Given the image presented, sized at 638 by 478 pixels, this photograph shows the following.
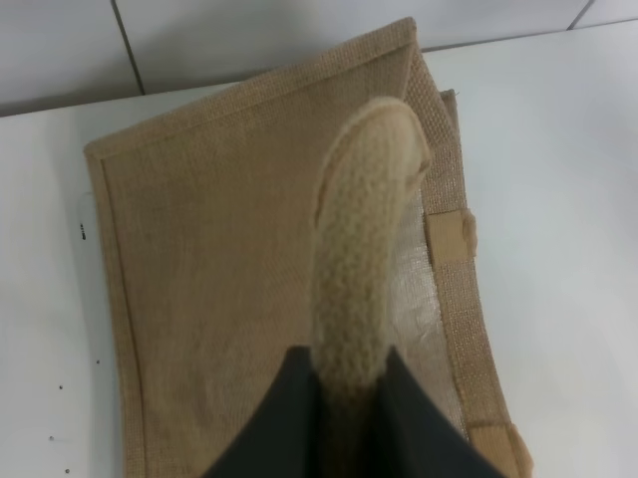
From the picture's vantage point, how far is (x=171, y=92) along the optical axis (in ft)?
1.70

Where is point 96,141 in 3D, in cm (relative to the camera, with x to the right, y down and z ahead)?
(-17.4, -7.3, 48.0)

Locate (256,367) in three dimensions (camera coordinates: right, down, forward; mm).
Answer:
(-43, 94, 428)

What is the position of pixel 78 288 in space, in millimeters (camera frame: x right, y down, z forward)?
(-184, 41, 470)

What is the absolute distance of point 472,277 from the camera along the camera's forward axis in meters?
0.47

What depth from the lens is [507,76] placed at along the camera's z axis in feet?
1.75

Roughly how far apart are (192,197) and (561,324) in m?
0.31

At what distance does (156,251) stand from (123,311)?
2.02 inches

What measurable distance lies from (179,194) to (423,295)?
20.1 centimetres

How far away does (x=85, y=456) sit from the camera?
1.459ft

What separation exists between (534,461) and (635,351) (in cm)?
12.5

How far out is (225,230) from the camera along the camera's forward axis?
44.6 cm

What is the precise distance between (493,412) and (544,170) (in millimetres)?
206

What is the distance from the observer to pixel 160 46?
1.529ft

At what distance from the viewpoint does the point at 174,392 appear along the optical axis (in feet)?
1.46

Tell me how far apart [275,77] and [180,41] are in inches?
3.44

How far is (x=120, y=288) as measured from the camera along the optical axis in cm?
46.7

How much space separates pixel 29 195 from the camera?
1.579 ft
